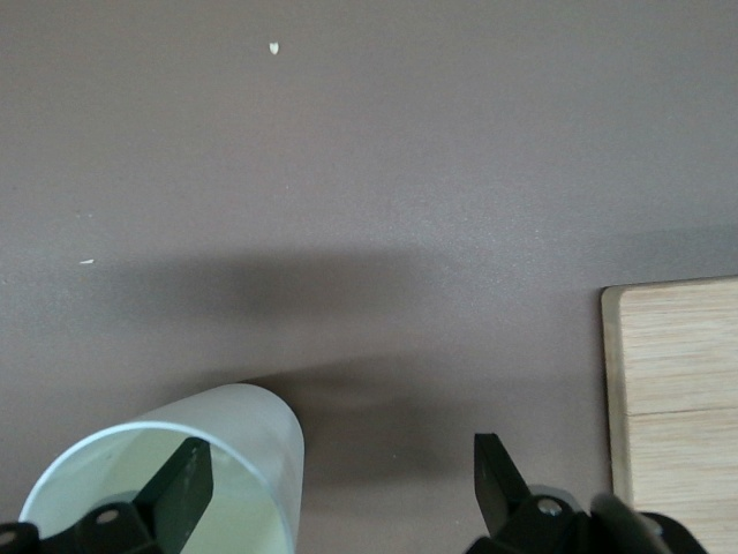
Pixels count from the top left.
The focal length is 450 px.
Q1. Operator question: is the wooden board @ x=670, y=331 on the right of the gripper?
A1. yes

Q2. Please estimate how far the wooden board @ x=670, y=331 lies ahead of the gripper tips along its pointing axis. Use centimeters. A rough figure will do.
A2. 2 cm

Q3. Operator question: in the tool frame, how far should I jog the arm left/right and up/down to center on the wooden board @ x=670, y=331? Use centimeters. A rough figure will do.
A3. 13 cm right and 4 cm up

